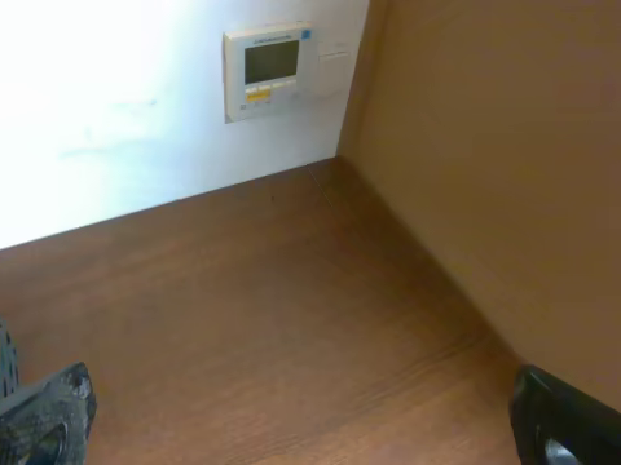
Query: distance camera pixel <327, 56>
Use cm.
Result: 62 centimetres
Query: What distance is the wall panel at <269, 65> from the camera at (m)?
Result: 0.57 metres
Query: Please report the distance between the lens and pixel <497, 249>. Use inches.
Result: 22 inches
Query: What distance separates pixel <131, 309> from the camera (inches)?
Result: 22 inches
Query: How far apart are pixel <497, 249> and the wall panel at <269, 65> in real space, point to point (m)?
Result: 0.40 metres
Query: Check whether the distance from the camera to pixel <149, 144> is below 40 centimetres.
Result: No
